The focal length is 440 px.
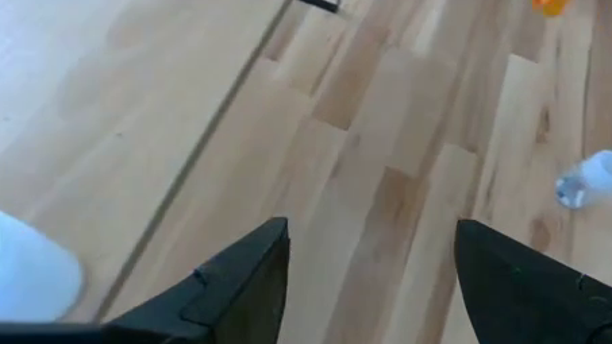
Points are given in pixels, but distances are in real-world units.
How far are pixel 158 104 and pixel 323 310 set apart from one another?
19.6cm

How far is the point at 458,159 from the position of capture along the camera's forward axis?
1.331 ft

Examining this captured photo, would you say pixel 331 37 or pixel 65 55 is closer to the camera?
pixel 65 55

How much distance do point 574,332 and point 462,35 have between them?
471 millimetres

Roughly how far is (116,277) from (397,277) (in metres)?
0.224

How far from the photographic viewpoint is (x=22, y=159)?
21.9 centimetres

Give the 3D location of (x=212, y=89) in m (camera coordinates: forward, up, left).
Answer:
(0.243, 0.045, 0.050)

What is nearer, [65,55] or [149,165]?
[149,165]

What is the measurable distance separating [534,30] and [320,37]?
25.4 centimetres

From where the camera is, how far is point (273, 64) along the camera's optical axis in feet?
1.435

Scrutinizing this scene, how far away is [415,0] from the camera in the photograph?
1.611 ft

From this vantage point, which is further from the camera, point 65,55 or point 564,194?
point 564,194

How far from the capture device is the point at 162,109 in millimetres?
236

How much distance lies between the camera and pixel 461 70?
17.79 inches

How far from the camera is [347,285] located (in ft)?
1.140

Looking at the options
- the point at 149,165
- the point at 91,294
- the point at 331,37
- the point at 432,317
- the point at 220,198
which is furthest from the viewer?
the point at 331,37

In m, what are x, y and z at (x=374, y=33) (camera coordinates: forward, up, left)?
(0.465, 0.150, -0.075)

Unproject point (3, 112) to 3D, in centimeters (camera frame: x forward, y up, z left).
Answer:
(22.9, 3.0, 15.0)

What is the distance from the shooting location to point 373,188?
0.386 meters

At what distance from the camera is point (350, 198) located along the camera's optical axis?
1.248 ft

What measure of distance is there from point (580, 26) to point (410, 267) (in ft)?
1.243

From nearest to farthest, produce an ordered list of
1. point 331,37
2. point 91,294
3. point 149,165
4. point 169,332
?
point 169,332 < point 91,294 < point 149,165 < point 331,37

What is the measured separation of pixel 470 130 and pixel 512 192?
0.237 feet
